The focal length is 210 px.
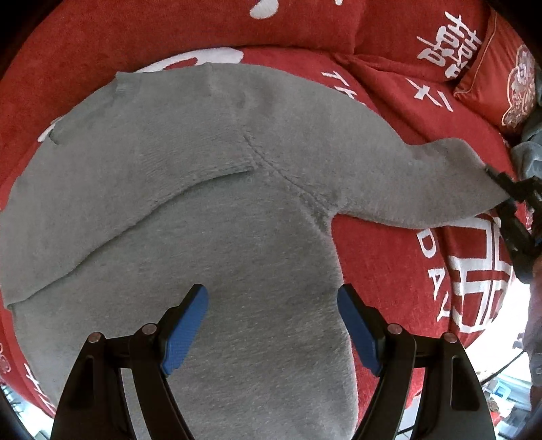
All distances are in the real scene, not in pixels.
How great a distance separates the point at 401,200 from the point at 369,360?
0.486 feet

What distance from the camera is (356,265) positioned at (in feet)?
0.48

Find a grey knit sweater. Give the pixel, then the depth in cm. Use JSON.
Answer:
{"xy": [210, 216], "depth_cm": 13.5}

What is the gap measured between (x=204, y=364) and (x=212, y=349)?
0.01 m

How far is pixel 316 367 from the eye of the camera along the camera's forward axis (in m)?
0.12

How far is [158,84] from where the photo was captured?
0.496 ft

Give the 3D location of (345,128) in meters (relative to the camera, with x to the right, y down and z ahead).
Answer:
(0.067, -0.094, 0.167)

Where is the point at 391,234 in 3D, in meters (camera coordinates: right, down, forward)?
(0.103, 0.003, 0.160)

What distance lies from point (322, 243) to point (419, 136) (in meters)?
0.23

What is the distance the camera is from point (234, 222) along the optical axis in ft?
0.45

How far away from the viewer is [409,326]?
150 mm

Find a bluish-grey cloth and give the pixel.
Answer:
(528, 152)

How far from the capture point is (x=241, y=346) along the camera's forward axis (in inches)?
4.84

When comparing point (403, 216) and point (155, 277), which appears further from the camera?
point (403, 216)

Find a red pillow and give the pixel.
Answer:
(498,81)

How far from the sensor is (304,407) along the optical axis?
12.0 cm

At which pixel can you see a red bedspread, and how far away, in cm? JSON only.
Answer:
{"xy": [399, 257], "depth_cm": 15.7}

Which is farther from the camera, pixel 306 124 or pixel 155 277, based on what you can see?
pixel 306 124

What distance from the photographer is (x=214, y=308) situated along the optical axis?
0.412ft

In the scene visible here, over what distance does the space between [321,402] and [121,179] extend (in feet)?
0.79

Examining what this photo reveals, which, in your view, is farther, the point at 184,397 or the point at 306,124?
the point at 306,124
